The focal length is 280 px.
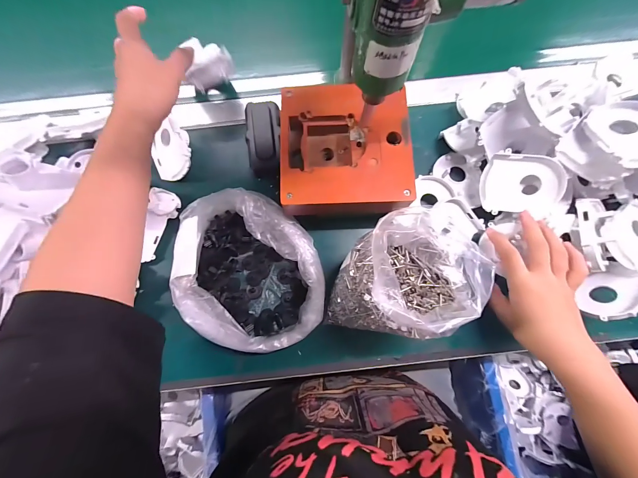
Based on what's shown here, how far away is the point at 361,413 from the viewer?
11.59 inches

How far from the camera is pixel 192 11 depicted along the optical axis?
5.397 ft

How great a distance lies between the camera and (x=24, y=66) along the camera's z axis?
1.203 meters

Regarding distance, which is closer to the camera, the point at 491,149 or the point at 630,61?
the point at 491,149

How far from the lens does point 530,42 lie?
1055mm

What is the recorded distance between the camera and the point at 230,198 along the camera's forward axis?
33.3cm

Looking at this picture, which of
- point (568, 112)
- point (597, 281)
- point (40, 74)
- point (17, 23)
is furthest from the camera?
point (40, 74)

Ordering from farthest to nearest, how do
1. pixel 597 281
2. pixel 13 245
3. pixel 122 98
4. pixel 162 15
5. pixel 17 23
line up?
1. pixel 162 15
2. pixel 17 23
3. pixel 597 281
4. pixel 13 245
5. pixel 122 98

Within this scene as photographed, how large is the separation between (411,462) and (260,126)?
0.393m

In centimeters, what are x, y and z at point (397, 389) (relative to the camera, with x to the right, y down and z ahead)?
(9.2, 17.8, 33.1)

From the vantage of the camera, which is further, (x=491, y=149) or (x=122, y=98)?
(x=491, y=149)

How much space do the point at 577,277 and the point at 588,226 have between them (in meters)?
0.071

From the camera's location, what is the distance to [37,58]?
123.0 cm

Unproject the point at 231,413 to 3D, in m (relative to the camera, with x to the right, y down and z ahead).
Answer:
(-0.151, 0.304, 0.484)

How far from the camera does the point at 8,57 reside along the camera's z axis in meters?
1.145

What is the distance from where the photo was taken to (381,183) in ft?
1.048

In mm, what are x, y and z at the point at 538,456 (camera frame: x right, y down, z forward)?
(456, 451, 580)

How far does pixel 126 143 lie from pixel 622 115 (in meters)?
0.511

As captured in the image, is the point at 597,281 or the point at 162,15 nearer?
the point at 597,281

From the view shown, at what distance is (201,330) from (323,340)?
144 mm

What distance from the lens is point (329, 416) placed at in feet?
0.966

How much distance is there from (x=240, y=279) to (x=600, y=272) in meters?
0.436

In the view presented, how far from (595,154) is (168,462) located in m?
0.906
